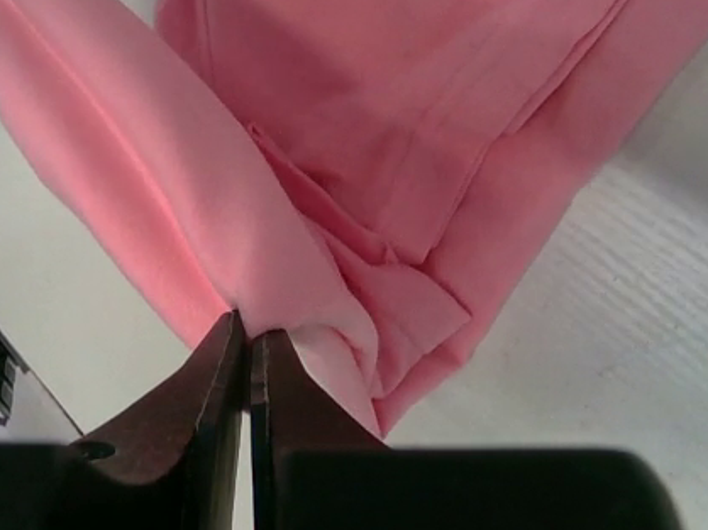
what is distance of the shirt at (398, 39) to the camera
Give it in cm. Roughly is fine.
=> approximately 24 centimetres
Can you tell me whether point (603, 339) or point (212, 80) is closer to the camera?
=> point (603, 339)
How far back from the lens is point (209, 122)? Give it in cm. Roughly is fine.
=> approximately 17 centimetres
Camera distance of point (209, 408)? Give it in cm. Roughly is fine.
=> approximately 9 centimetres
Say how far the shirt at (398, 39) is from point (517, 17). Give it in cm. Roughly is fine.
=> approximately 4 centimetres
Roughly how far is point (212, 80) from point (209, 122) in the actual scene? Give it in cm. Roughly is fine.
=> approximately 13 centimetres
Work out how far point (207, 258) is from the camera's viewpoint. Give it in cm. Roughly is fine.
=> approximately 15 centimetres
